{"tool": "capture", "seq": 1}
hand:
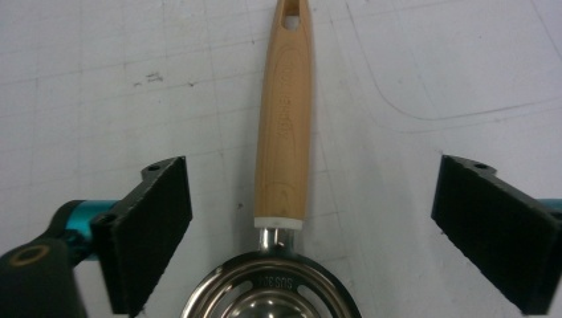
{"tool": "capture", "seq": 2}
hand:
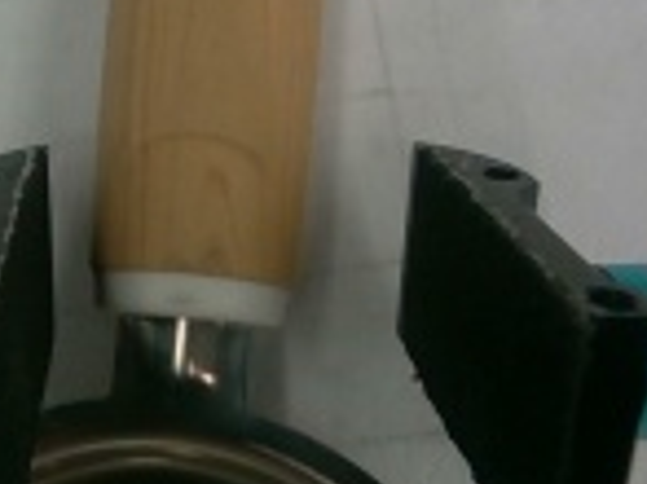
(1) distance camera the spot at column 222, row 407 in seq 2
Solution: 9.9 cm, roughly.
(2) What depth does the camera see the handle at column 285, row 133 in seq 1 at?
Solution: 12.2 cm from the camera.
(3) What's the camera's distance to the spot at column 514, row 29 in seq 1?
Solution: It's 15.2 cm away.
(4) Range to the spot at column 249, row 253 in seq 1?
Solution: Estimated at 11.6 cm.
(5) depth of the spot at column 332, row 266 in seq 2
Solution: The depth is 11.4 cm.
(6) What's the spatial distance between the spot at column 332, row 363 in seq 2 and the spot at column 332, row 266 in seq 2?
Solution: Around 1.1 cm.
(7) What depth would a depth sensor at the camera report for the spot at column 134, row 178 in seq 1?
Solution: The depth is 13.7 cm.
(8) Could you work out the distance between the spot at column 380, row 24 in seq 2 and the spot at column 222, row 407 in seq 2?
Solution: Close to 4.9 cm.
